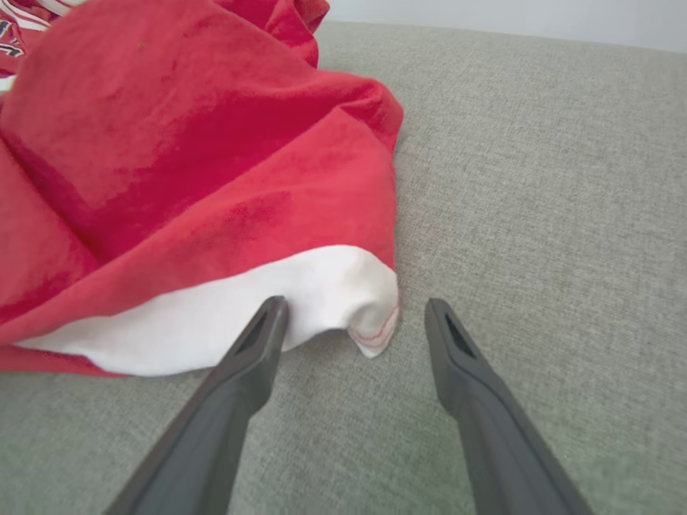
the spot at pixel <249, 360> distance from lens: 0.083 metres
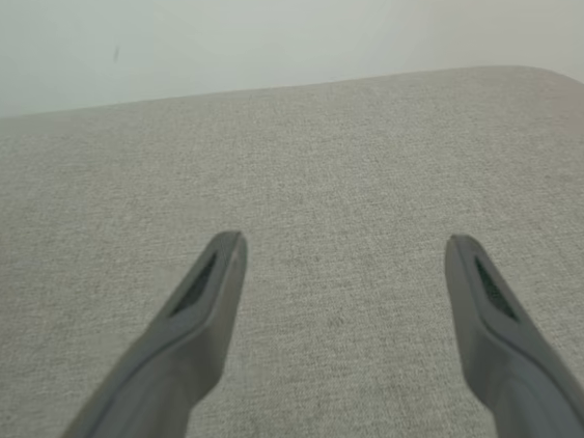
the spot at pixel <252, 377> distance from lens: 0.199 metres
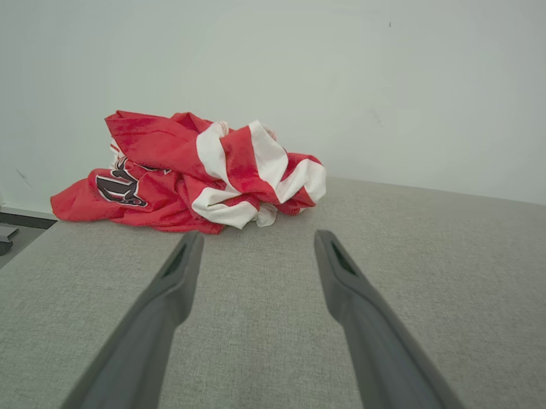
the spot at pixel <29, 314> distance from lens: 0.190 metres
